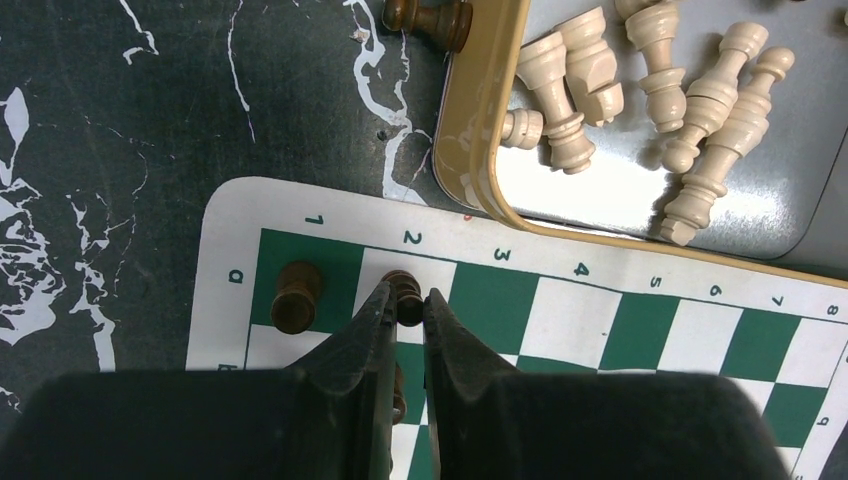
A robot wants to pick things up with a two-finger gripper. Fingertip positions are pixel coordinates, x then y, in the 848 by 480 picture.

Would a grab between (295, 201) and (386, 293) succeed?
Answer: No

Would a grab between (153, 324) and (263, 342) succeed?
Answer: No

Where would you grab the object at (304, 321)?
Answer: [[246, 274], [350, 297]]

